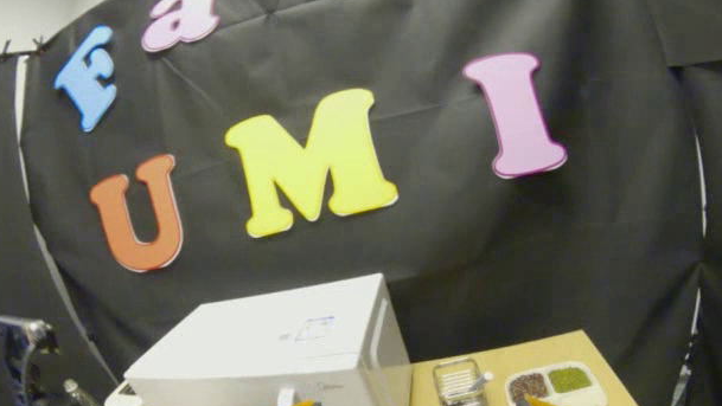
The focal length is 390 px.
The Euclidean distance from the point at 516,247 to the metal box at pixel 460,393 measures 40.3 cm.
In this image, the depth of the metal box at pixel 460,393 is roughly 50.7 cm.
Taking depth into account, the point at 458,214 and the point at 587,23 are 61.7 cm apart.
From where the picture was taken, the point at 516,247 is about 77.8 cm away.
The camera is separated from the point at 106,110 by 87.3 cm.
